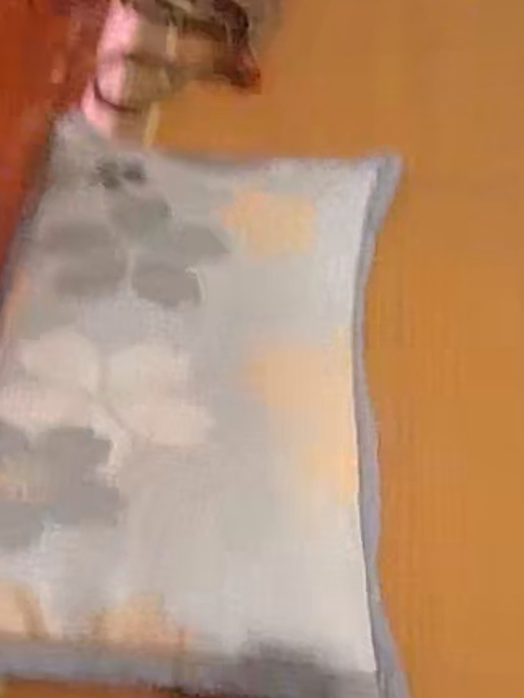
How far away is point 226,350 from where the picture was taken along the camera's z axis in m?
0.979

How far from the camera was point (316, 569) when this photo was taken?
850 millimetres

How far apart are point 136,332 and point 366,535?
31.9 cm

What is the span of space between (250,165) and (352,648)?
1.933 ft

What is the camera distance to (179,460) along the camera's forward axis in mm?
888

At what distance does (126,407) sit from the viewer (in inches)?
35.88

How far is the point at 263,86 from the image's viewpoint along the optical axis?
1358mm

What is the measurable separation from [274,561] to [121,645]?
0.512 feet

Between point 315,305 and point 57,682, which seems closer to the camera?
point 57,682

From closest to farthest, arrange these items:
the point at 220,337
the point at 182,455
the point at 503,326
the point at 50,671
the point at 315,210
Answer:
the point at 50,671
the point at 182,455
the point at 220,337
the point at 315,210
the point at 503,326

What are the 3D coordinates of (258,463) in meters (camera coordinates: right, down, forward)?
(-0.004, 0.113, 0.903)

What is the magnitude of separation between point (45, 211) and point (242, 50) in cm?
50.7

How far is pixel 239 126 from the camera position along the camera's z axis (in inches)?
51.84

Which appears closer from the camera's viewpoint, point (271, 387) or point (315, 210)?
point (271, 387)

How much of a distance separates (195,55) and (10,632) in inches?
35.08

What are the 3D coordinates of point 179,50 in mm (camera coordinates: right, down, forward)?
(-123, -446, 1349)

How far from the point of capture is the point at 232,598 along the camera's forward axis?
0.823 m

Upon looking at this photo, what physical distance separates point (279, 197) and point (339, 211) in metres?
0.074

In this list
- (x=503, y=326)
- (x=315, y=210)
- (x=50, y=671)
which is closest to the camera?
(x=50, y=671)

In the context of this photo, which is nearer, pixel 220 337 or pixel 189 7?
pixel 220 337

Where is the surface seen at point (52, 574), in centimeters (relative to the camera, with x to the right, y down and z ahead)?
(-18.8, 20.2, 81.3)

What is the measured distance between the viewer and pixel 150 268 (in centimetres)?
101.5

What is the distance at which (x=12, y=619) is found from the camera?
0.800 m
